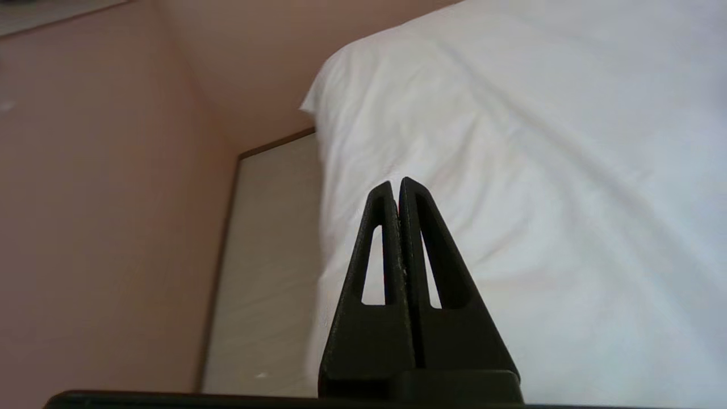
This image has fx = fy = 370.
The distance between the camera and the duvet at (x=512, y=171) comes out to fifty-nine centimetres.
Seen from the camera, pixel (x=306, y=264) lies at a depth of one hundred thirty-two centimetres.
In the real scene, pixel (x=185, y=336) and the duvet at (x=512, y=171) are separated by one hundred seven centimetres, point to point.
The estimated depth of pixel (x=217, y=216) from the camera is one hundred fifty-four centimetres.
